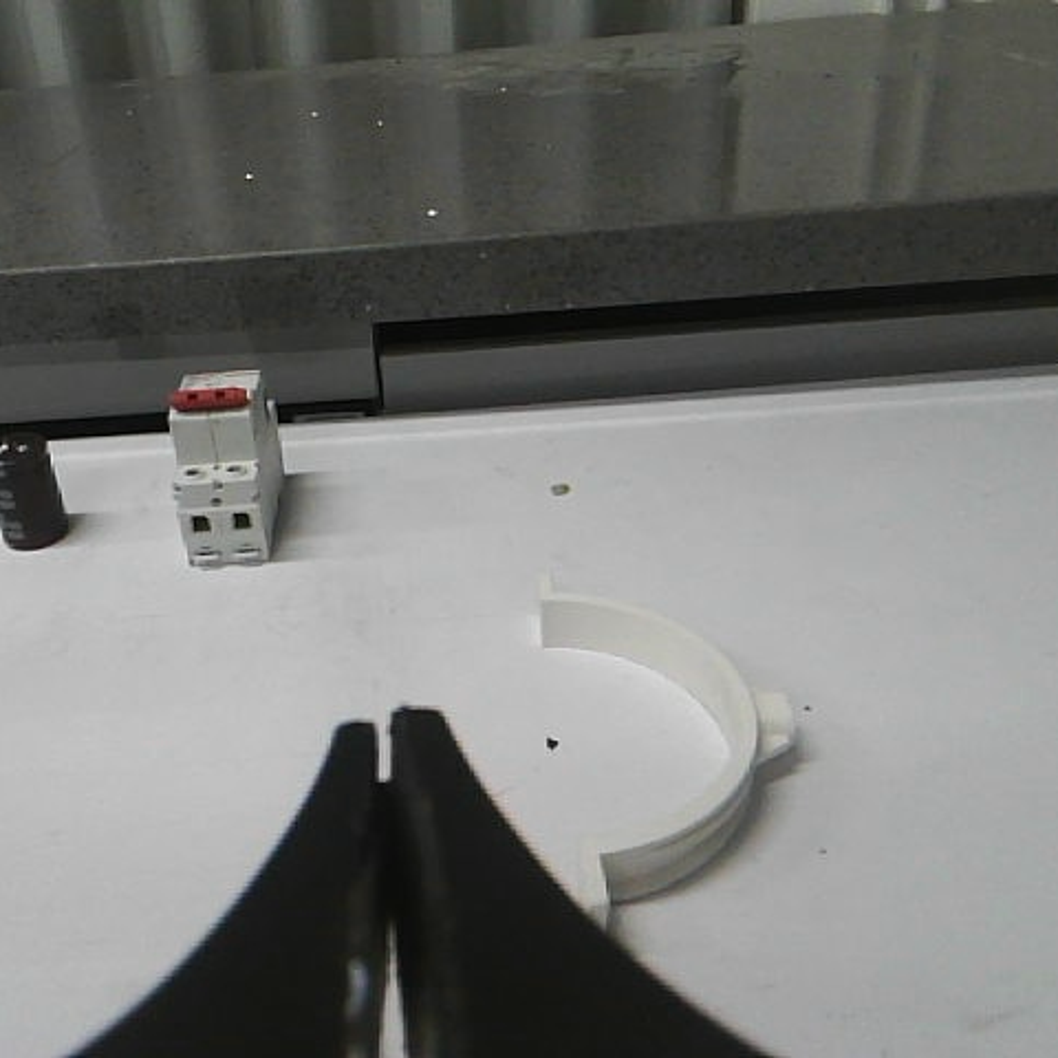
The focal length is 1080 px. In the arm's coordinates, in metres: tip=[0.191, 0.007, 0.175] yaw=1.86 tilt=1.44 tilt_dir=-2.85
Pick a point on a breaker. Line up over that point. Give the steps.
Breaker: at (225, 468)
Going straight down, the gripper lands: below the picture
Error right in the picture ≈ -0.077 m
Error up in the picture ≈ 0.320 m
Picture right, in the arm's axes = (cos(yaw), sin(yaw)) = (cos(1.86), sin(1.86)) = (-0.285, 0.958)
Picture up, in the arm's axes = (-sin(yaw), cos(yaw)) = (-0.958, -0.285)
Move = error right · picture right + error up · picture up = -0.077 · (-0.285, 0.958) + 0.320 · (-0.958, -0.285) = (-0.285, -0.165) m
Target = tip + move = (0.191, 0.007) + (-0.285, -0.165) = (-0.094, -0.158) m
Distance to move = √((-0.285)² + (-0.165)²) = 0.329 m
Lined up already (within 0.02 m)? 0.329 ≥ 0.02, so no
